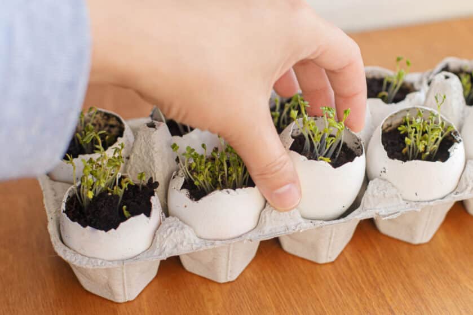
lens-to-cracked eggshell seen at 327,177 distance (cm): 44
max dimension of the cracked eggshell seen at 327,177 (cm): 5
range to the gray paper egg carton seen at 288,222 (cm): 44
